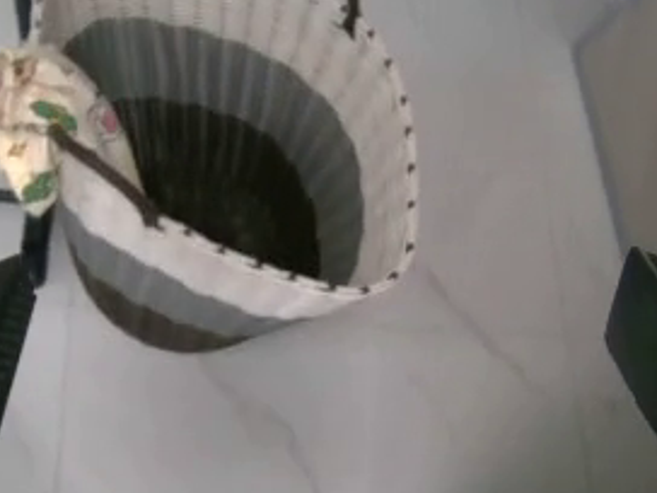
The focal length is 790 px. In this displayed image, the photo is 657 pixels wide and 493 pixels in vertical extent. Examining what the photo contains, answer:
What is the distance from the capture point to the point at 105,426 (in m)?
1.078

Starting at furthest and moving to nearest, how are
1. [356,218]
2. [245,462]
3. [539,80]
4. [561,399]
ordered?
1. [539,80]
2. [561,399]
3. [245,462]
4. [356,218]

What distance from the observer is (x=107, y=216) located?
0.790 metres

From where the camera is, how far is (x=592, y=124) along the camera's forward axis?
1.582 m

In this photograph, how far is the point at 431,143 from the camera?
1.449 meters

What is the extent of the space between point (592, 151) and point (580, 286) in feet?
0.980

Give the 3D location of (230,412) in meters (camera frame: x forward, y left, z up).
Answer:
(1.140, 0.146, -0.246)

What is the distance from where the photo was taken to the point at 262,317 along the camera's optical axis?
0.900m

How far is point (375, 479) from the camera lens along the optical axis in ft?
3.826

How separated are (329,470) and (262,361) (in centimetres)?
19.2

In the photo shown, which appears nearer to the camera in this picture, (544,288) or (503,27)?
(544,288)

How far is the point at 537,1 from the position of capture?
1.655m

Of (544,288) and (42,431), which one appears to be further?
(544,288)

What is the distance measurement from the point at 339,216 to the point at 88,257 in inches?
12.81

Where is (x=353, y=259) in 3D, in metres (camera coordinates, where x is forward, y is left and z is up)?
(0.941, -0.028, -0.017)

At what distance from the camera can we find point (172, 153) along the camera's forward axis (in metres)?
1.181

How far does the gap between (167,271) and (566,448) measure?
2.541ft

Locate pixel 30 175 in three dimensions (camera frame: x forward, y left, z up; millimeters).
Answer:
(732, 286, 68)

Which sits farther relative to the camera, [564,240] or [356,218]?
[564,240]

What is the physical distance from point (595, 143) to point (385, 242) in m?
0.866

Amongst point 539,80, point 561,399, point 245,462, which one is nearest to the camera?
point 245,462

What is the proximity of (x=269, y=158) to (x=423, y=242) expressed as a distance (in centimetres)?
34.5

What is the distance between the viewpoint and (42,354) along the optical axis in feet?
3.562
